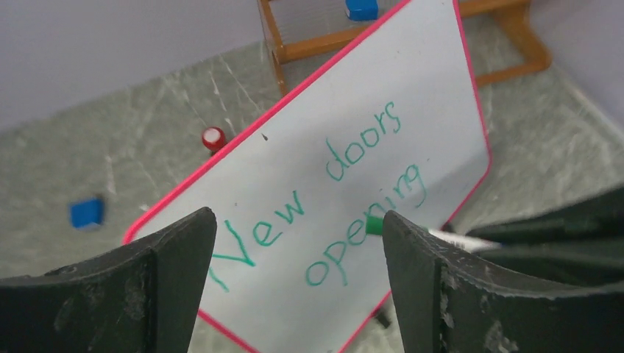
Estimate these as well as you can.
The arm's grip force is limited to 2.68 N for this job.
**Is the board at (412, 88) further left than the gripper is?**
nope

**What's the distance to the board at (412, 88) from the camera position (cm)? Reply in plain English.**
Looks like 35.3 centimetres.

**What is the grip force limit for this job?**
The grip force is limited to 2.68 N.

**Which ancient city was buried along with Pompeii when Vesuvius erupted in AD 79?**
Herculaneum

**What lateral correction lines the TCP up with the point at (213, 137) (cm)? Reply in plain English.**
Roughly 14.5 centimetres to the left.

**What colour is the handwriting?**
Green

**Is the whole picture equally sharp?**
No, the writing in the middle is fairly clear, but the edges and the gripper fingers are blurry.

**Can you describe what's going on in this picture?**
A white board with a pink-red edge lies tilted on a grey surface, with words handwritten on it in green. Dark gripper fingers reach in from the bottom, near a white, green-ended object that looks like a marker. Small blue and red objects and part of a wooden frame can be seen around the board.

